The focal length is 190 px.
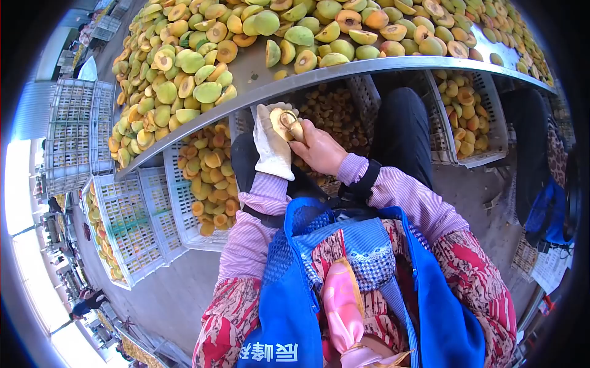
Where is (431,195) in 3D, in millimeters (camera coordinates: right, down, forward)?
(219, 8, 239)

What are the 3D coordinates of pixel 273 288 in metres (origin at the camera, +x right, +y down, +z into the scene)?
(-0.023, 0.114, 0.198)

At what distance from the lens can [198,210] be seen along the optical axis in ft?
2.486

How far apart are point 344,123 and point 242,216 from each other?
571 mm

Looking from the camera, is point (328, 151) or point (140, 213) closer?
point (328, 151)

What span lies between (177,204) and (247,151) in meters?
0.522

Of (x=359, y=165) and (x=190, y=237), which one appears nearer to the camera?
(x=359, y=165)

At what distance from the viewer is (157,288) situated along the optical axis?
1.313 m

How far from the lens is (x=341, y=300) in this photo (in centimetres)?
15.9

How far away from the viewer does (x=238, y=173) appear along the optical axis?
1.206 ft

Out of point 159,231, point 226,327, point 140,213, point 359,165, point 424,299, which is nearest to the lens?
point 424,299

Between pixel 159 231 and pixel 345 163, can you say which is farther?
pixel 159 231

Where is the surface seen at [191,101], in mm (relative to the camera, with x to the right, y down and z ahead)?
(-255, -225, 388)

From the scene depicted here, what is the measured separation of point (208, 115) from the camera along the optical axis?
356 mm

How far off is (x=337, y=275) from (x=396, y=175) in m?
0.180

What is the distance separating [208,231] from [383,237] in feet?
2.451

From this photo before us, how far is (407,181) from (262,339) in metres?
0.280

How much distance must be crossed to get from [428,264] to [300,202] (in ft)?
0.747

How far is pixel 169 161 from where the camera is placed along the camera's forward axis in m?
0.636

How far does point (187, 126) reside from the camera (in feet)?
1.225

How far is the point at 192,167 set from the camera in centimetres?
67.3

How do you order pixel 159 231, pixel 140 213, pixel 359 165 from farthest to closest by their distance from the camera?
pixel 159 231 → pixel 140 213 → pixel 359 165

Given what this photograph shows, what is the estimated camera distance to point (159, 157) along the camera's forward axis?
2.862 feet
